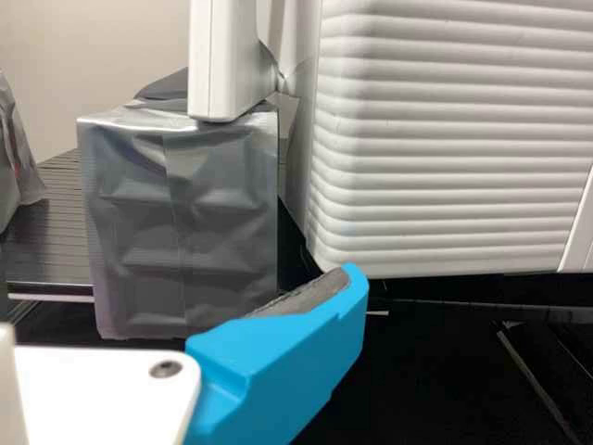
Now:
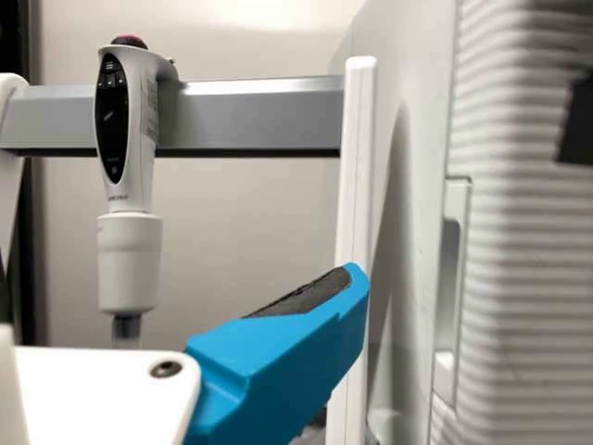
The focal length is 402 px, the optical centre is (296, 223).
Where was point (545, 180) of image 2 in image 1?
out of view
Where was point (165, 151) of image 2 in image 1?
out of view
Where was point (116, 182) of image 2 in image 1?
out of view
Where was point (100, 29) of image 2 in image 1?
out of view
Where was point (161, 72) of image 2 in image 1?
out of view
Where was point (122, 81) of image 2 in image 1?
out of view
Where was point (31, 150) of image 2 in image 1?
out of view
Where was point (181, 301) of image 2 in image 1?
[102, 98]
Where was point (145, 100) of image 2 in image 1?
out of view
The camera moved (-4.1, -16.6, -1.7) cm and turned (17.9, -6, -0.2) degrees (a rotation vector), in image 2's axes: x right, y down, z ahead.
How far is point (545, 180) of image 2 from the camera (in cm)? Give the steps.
Match in image 1: out of view, so can't triangulate
Depth by eye ≈ 16.7 cm
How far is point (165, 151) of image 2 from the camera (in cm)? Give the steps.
Match in image 1: out of view, so can't triangulate
Depth by eye ≈ 27.3 cm
